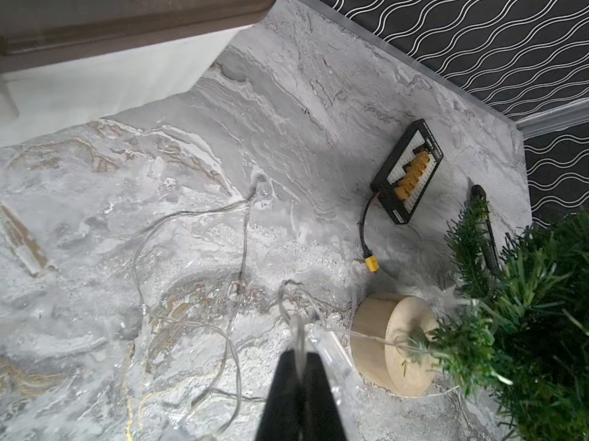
Query: From the viewpoint of this shot, is the black connector board at [409, 173] under 82 centimeters away? True or false?
Result: True.
Query: In this picture, how far from the camera is the spot at pixel [297, 199] in centimetres? Just the number.
Result: 34.5
Query: Checking: how far is the black connector board at [409, 173] from the spot at pixel [369, 292] in centimetres? Just the number.
Result: 15.8
